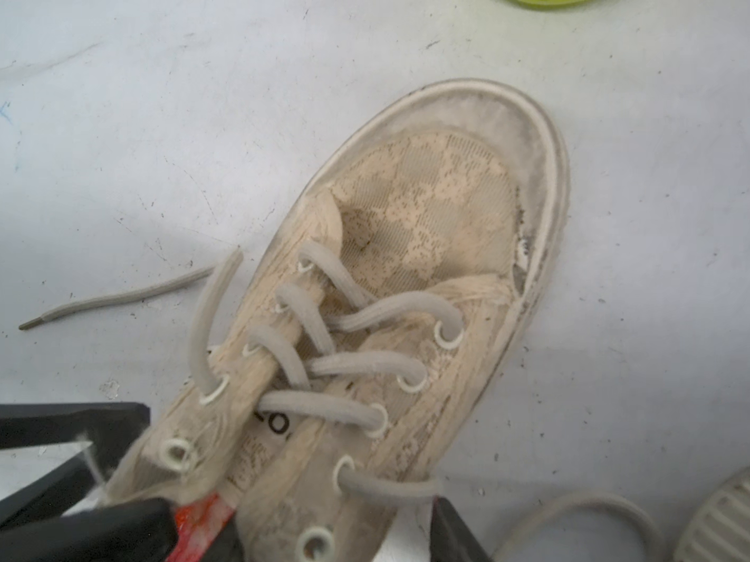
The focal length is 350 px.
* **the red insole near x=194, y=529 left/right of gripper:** left
